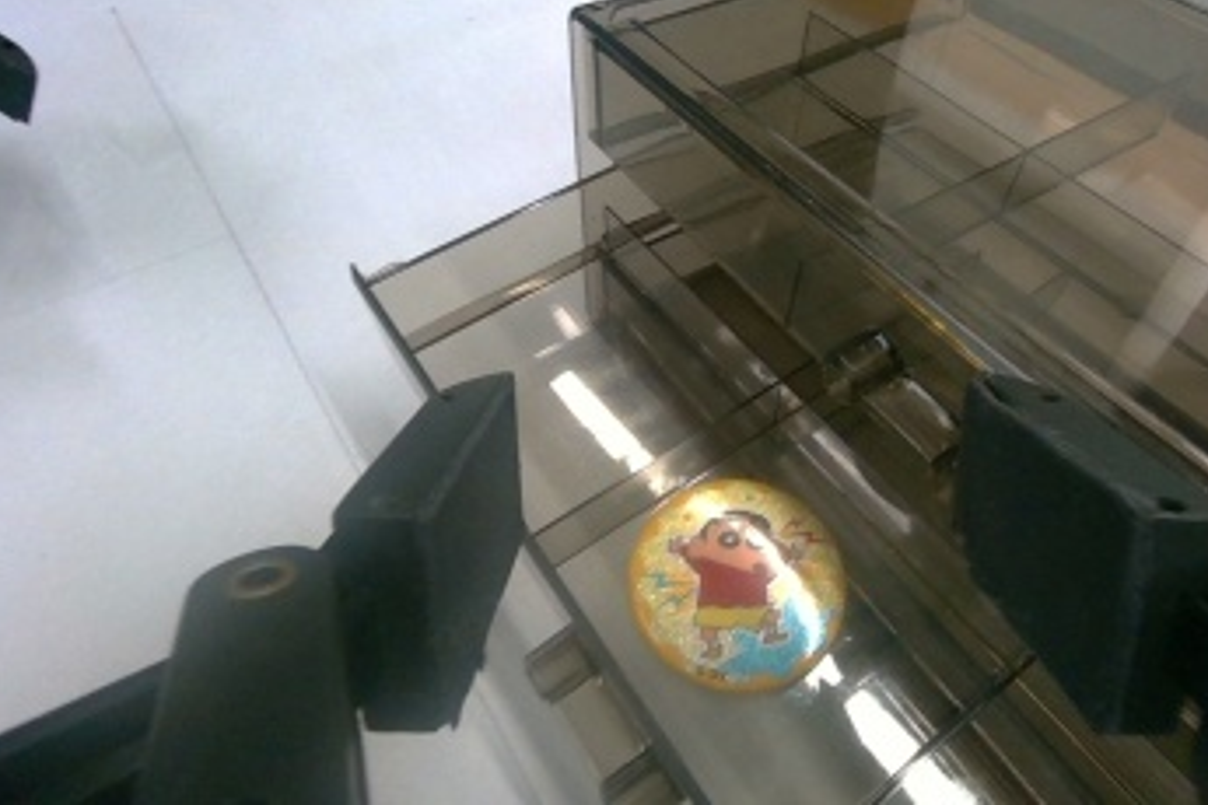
Q: Tell me if the flat-lying cartoon badge would slide into a 3 inches opening without touching the sides.
A: Yes
Q: Guess how far the flat-lying cartoon badge is from the lens.
A: About 6.1 inches.
